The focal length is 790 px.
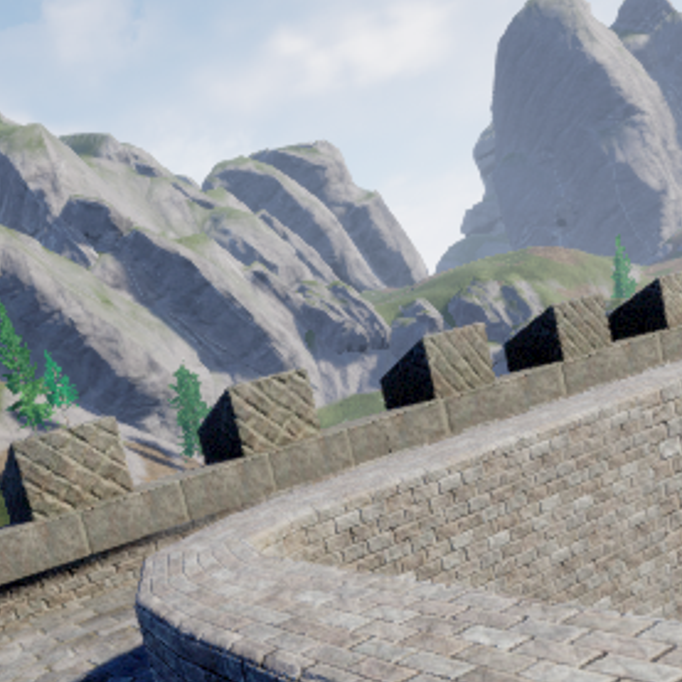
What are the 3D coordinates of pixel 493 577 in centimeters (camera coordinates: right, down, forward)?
(132, 213, 693)

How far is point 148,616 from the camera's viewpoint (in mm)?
4023

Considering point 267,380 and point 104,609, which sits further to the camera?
point 267,380

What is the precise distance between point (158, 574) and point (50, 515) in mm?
4743

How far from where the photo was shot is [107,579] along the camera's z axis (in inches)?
349

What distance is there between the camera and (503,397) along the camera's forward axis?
42.9 feet

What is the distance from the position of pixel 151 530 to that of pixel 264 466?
1815mm

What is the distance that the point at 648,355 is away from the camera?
50.4 feet

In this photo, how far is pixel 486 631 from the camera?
111 inches

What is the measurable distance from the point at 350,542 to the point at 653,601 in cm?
386

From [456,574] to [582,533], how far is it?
162 centimetres

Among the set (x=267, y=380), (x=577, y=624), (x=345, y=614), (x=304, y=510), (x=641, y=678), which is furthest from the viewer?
(x=267, y=380)

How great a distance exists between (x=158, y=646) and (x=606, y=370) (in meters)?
12.0

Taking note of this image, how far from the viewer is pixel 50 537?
8.47 meters

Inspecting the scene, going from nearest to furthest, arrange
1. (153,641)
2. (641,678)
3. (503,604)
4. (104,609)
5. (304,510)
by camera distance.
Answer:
1. (641,678)
2. (503,604)
3. (153,641)
4. (304,510)
5. (104,609)

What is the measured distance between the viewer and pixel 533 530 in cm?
730

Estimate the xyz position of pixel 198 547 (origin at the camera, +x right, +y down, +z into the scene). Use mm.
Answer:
(-1025, 1494, 5362)

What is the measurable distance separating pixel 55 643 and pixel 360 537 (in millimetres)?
3444

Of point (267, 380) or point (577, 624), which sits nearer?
point (577, 624)

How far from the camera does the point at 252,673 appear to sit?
2998 millimetres

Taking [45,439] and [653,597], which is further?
[45,439]

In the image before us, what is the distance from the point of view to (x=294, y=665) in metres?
2.81

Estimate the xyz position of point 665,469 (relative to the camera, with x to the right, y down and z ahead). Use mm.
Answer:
(3261, 1415, 8532)
